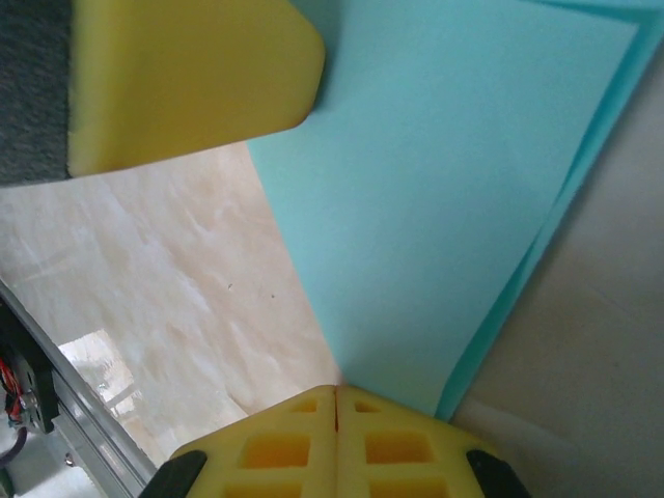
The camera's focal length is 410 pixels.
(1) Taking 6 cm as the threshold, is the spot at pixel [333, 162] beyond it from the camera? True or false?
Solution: True
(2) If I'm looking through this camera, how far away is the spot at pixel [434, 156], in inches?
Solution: About 2.5 in
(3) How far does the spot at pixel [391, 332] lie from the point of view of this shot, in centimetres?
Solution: About 7.9 cm
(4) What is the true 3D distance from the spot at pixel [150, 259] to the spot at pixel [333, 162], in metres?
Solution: About 0.085 m
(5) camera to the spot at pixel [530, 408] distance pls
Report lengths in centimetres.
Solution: About 6.5 cm
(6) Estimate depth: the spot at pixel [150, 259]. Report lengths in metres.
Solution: About 0.134 m
